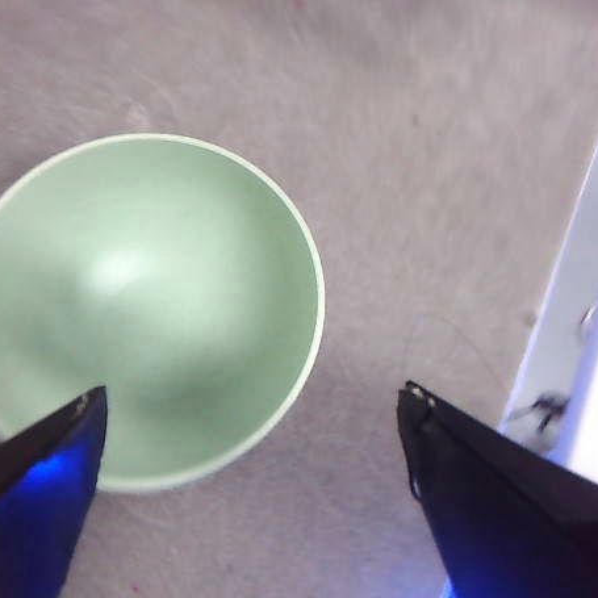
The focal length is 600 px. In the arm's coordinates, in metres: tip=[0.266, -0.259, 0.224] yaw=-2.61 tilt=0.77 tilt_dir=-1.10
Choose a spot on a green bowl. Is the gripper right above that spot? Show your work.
Green bowl: pixel (146, 268)
Where the gripper would land: (234, 489)
Error right in the image ≈ -0.052 m
Error up in the image ≈ 0.118 m
Image right, in the arm's axes = (cos(yaw), sin(yaw)) = (cos(-2.61), sin(-2.61)) = (-0.862, -0.507)
Image up, in the arm's axes = (-sin(yaw), cos(yaw)) = (0.507, -0.862)
Move = error right * image right + error up * image up = -0.052 * (-0.862, -0.507) + 0.118 * (0.507, -0.862) = (0.105, -0.075) m
Goal = tip + move = (0.266, -0.259) + (0.105, -0.075) = (0.371, -0.334) m
Distance to move = sqrt(0.105^2 + (-0.075)^2) = 0.129 m
Lined up (within 0.02 m)? 0.129 >= 0.02, so no
